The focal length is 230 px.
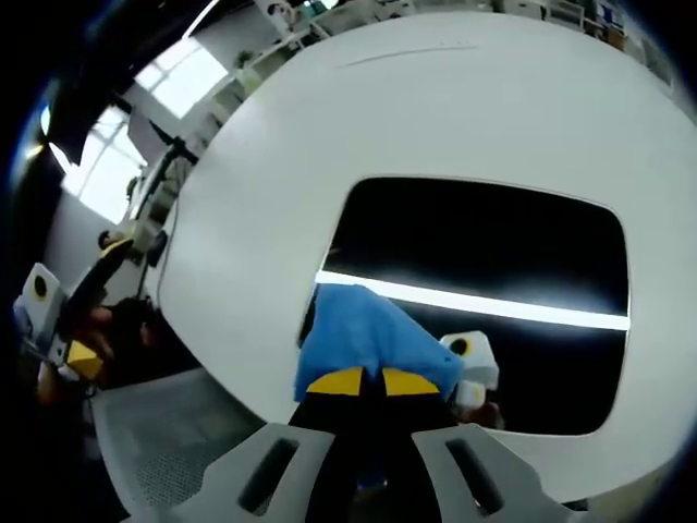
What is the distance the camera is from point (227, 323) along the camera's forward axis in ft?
0.688

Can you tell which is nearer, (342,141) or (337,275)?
(337,275)

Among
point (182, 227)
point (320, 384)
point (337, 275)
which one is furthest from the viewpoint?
point (182, 227)

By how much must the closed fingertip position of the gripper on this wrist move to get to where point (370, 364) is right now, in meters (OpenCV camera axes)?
(-0.006, -0.007, -0.020)

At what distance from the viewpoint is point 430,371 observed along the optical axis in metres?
0.101

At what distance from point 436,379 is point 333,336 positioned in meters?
0.060

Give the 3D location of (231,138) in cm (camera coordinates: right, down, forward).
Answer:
(-32.4, -32.1, 44.4)

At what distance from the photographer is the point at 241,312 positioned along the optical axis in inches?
8.07

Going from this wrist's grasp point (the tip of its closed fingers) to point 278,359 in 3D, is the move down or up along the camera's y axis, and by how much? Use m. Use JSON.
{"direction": "down", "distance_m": 0.020}

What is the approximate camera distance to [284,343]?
0.171 meters

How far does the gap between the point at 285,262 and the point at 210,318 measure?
5.16 inches

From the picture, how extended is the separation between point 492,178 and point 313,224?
0.158 metres

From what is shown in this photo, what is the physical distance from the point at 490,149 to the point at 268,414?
0.295m

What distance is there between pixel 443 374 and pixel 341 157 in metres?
0.217

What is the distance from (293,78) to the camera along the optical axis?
46.2 centimetres

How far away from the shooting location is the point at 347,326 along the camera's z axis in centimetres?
12.1

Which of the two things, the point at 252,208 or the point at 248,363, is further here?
the point at 252,208

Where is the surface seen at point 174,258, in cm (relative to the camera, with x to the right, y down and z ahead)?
(-36.6, -1.6, 34.3)

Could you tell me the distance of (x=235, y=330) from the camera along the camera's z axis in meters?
0.200

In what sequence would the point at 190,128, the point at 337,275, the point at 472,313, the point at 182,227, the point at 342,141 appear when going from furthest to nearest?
the point at 190,128
the point at 182,227
the point at 342,141
the point at 337,275
the point at 472,313

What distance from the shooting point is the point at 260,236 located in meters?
0.230

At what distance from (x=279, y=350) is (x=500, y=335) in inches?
6.35

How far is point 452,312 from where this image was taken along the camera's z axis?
0.413 feet

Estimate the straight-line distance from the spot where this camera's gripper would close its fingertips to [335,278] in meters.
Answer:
0.068

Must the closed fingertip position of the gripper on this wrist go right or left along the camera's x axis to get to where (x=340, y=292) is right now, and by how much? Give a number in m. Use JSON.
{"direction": "left", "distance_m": 0.023}

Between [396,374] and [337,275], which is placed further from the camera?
[337,275]

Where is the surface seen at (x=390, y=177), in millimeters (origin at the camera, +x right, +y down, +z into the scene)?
(25, -75, 180)
